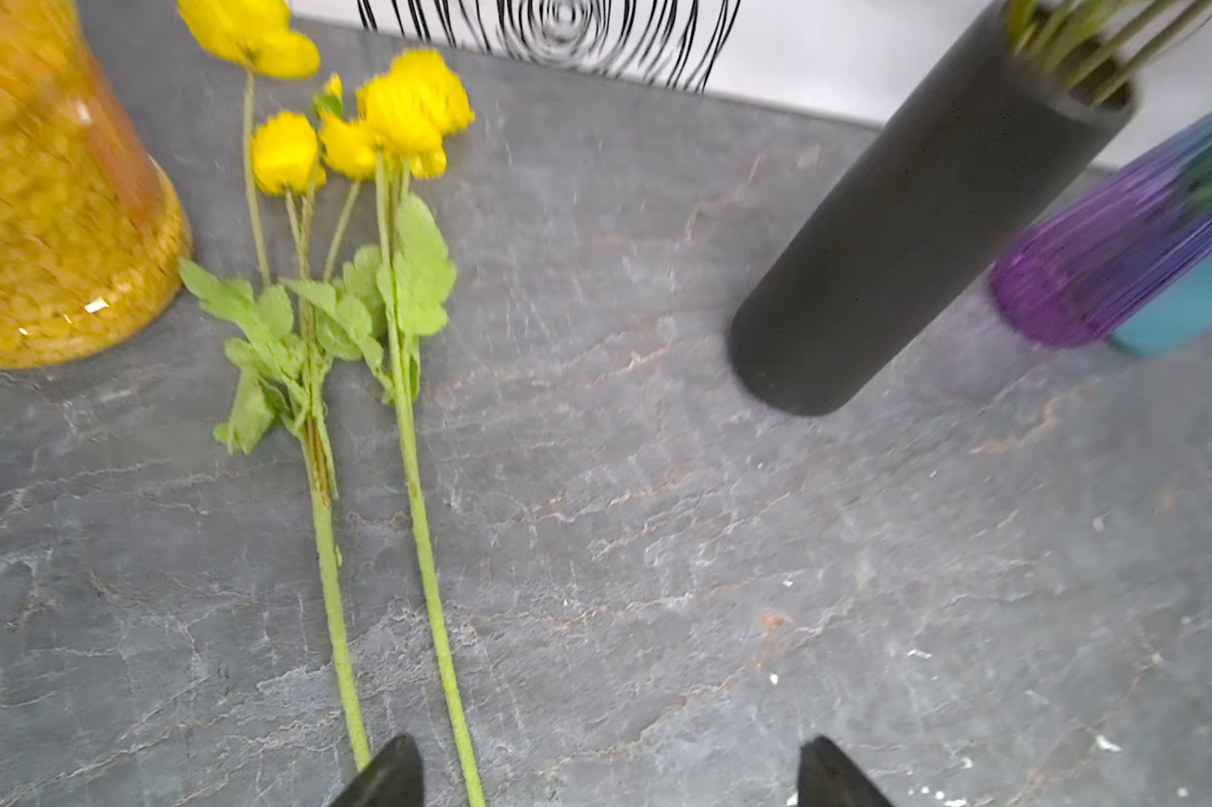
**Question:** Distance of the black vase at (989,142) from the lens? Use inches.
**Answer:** 8.6

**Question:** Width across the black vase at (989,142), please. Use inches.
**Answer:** 3.1

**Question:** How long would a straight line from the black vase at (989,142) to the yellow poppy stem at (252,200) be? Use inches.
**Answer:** 14.6

